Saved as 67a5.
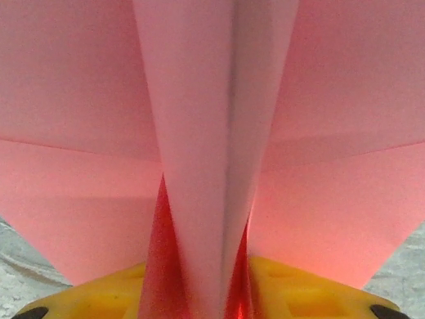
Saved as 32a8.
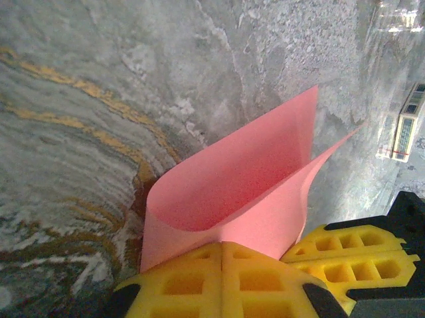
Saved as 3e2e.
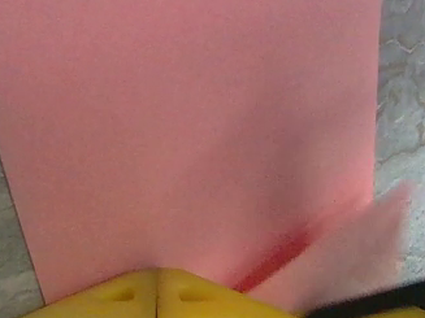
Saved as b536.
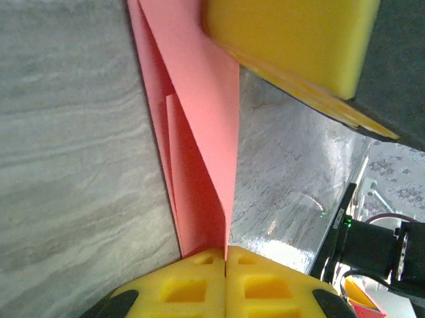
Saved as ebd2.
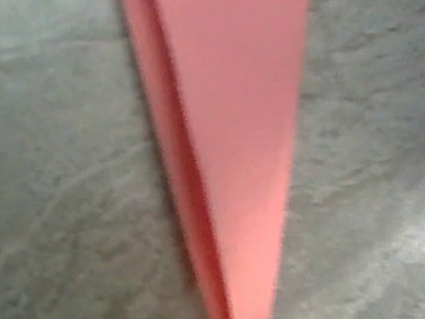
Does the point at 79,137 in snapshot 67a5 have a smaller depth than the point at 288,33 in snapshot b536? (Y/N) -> N
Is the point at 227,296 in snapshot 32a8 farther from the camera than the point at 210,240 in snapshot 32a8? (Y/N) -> N
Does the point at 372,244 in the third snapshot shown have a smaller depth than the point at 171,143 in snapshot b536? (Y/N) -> N
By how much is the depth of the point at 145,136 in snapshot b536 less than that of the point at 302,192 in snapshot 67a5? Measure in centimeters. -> 2 centimetres
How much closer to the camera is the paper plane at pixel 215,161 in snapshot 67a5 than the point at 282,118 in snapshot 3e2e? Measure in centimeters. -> 4 centimetres
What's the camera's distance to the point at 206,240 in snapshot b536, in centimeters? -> 9 centimetres
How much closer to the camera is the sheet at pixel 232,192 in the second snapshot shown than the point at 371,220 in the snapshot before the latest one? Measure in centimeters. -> 33 centimetres
